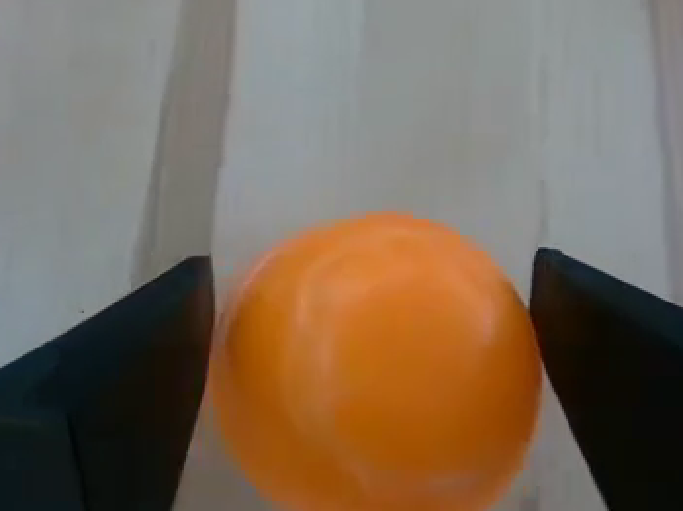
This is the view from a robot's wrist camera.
Prompt: Are the gripper fingertips closer than 5.1 centimeters to the round orange toy fruit?
[A] Yes
[B] No
Response: A

